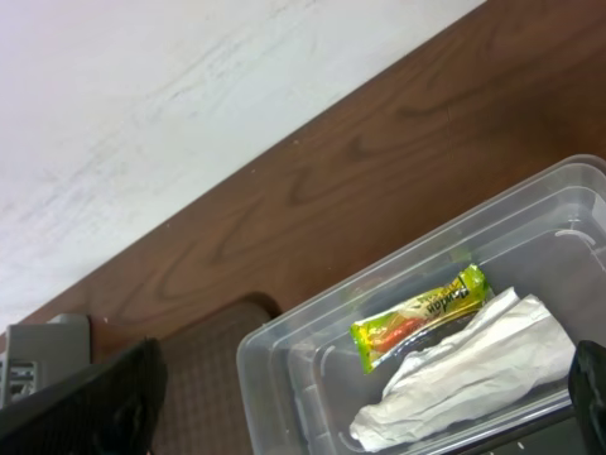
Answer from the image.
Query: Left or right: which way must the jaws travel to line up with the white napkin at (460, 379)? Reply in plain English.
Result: Right, that's it.
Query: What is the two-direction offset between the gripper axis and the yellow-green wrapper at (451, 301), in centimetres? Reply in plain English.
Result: Move the gripper 7.5 cm to the right and 13.5 cm down.
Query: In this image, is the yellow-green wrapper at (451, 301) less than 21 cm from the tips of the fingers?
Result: nope
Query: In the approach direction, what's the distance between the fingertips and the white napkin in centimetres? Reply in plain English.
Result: The white napkin: 17.8 cm.
